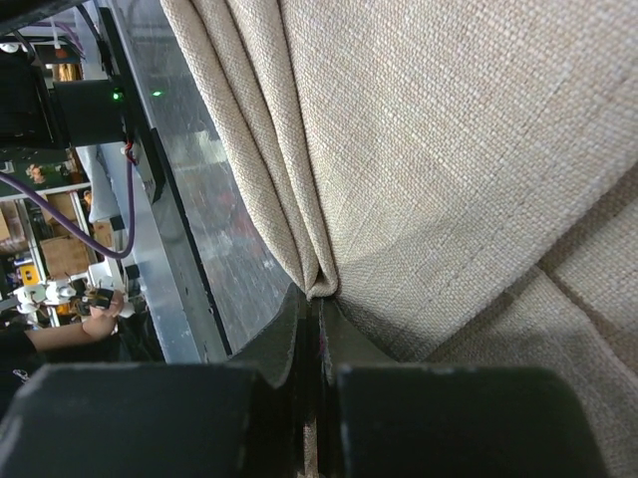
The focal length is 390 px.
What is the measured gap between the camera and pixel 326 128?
4.19 inches

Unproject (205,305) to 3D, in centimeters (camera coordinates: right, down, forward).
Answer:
(-10.3, 6.1, 36.1)

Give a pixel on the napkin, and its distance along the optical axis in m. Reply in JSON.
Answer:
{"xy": [449, 149], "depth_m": 0.080}

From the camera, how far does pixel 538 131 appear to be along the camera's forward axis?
65 millimetres

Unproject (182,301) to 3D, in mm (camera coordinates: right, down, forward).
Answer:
(-153, 70, 444)

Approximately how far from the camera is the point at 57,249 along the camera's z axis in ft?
11.273

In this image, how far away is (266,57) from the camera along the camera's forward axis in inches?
4.39

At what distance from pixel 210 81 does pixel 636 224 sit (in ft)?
0.374

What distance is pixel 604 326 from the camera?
7.2 cm

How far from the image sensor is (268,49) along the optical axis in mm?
111

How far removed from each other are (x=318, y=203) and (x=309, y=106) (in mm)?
28

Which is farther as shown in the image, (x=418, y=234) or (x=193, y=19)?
(x=193, y=19)

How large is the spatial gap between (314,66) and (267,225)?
49 mm

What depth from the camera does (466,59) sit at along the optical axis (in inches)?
2.86

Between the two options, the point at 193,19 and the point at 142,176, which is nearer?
the point at 193,19

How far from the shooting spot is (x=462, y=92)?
75 millimetres

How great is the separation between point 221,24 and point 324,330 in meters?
0.097

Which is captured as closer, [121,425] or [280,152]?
[121,425]
